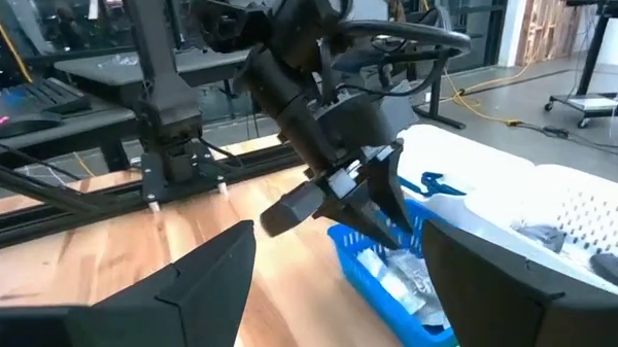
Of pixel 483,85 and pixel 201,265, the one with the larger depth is pixel 483,85.
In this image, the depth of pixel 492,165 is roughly 43.0 centimetres.
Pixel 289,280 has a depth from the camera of 36.4 centimetres.
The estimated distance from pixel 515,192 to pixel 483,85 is 433.3 centimetres.
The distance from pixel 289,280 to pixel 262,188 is 21.7 centimetres.
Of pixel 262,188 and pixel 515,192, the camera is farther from pixel 262,188.
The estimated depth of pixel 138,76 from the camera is 80.4 centimetres.
